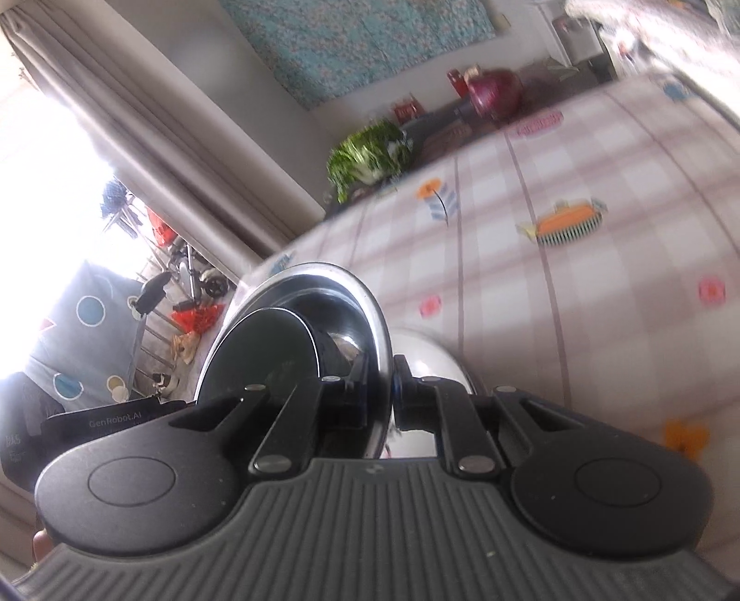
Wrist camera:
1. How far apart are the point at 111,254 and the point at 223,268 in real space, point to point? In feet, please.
Roughly 4.0 feet.
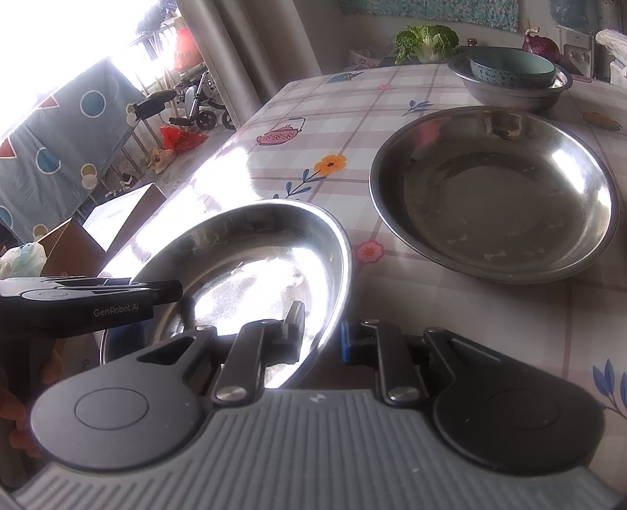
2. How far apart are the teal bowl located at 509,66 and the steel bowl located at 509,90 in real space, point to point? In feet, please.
Roughly 0.3 feet.
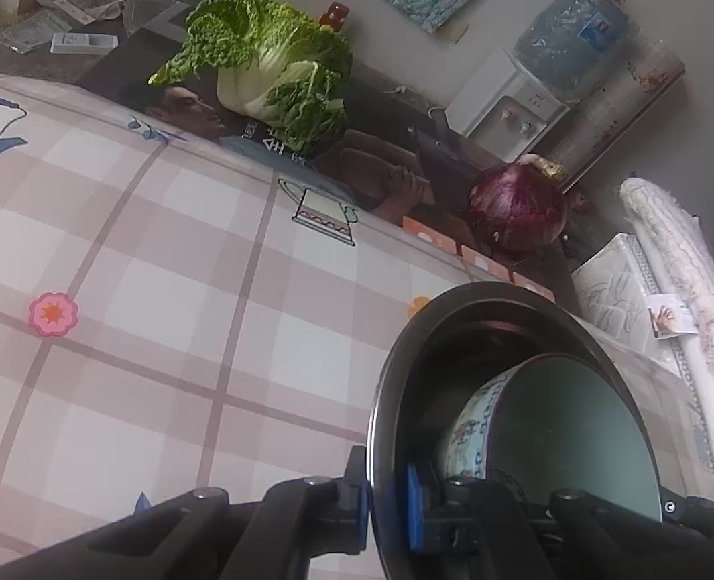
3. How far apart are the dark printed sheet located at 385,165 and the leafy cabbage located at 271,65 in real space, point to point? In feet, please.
Roughly 0.5 feet.
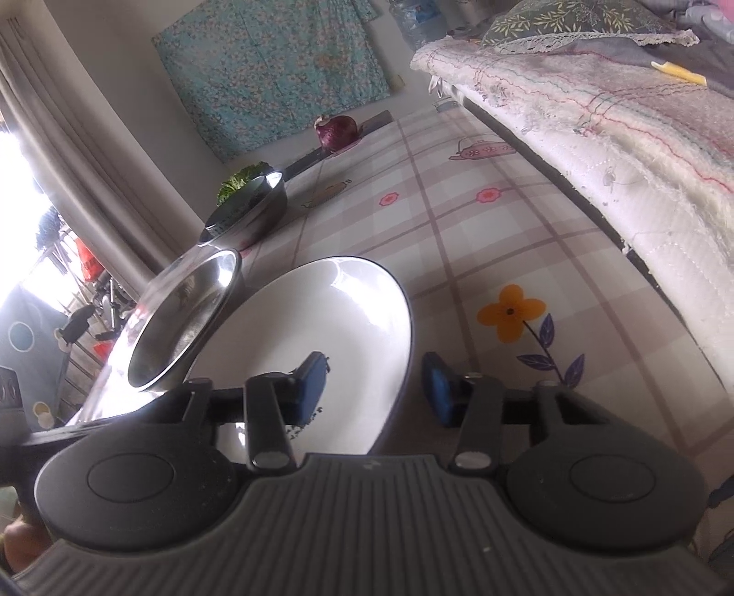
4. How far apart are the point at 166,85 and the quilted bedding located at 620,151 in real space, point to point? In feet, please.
Roughly 8.3 feet.
